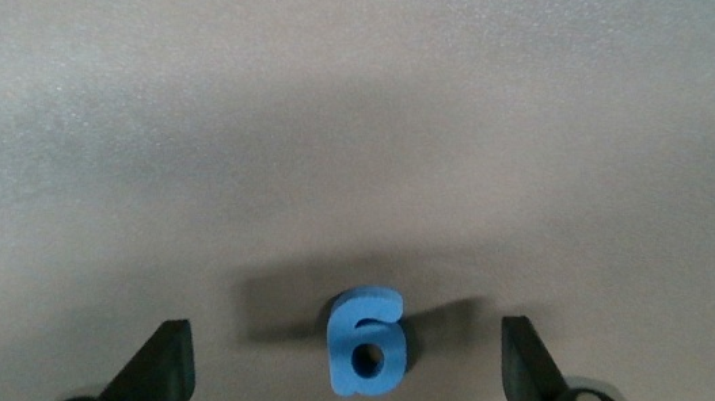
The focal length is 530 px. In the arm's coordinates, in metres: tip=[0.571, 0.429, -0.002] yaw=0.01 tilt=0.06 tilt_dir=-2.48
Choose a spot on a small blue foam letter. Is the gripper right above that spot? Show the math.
Small blue foam letter: pixel (366, 339)
Spot straight below the gripper: (348, 325)
Gap right in the image ≈ 0.006 m
Gap up in the image ≈ -0.001 m
Image right, in the arm's axes = (cos(yaw), sin(yaw)) = (cos(0.01), sin(0.01)) = (1.000, 0.010)
Image up, in the arm's axes = (-sin(yaw), cos(yaw)) = (-0.010, 1.000)
Move = gap right × image right + gap up × image up = 0.006 × (1.000, 0.010) + (-0.001) × (-0.010, 1.000) = (0.006, -0.001) m
Goal = tip + move = (0.571, 0.429) + (0.006, -0.001) = (0.577, 0.428) m
Length of the move = √(0.006² + (-0.001)²) = 0.006 m
Lined up (within 0.02 m)? 0.006 < 0.02, so yes
